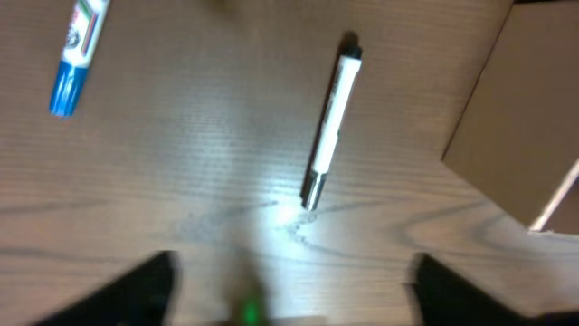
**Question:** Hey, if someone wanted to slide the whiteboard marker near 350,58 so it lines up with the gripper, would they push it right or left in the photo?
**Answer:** left

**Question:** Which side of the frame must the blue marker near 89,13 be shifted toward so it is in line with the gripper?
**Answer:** right

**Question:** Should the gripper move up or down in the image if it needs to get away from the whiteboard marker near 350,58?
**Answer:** down

